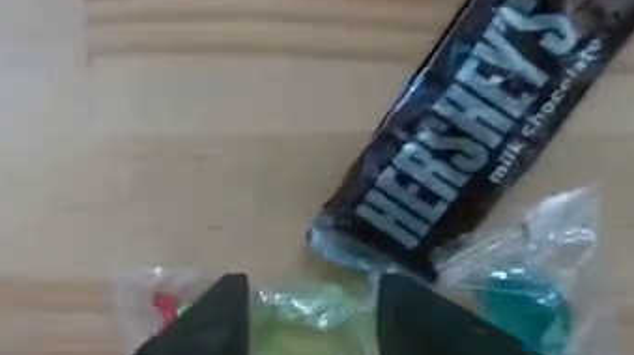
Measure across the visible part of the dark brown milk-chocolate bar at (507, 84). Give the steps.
Actual size ≈ 2.9 cm
Opposite edges: (444, 35), (560, 126)
Size in the image = √((560 - 444)² + (126 - 35)²) = 147 px
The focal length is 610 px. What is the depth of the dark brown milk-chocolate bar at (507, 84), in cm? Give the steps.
Depth = focal length × actual size / size in the image = 610 × 2.9 / 147 = 12.0 cm
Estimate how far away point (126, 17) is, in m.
0.128
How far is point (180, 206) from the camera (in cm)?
13.9
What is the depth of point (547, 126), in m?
0.119
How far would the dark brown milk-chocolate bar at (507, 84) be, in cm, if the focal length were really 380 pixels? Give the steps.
Depth = focal length × actual size / size in the image = 380 × 2.9 / 147 = 7.5 cm
